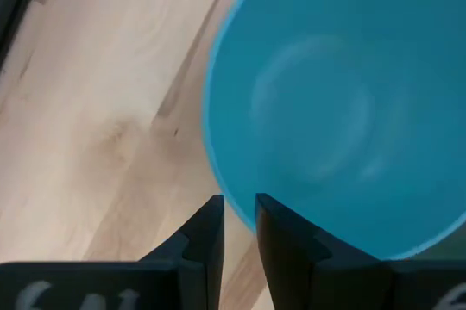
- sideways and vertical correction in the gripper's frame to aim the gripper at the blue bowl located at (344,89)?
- right by 3.0 inches / up by 1.4 inches
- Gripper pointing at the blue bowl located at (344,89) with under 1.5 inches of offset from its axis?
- no
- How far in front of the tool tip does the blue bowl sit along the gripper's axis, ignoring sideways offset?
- roughly 3.6 inches
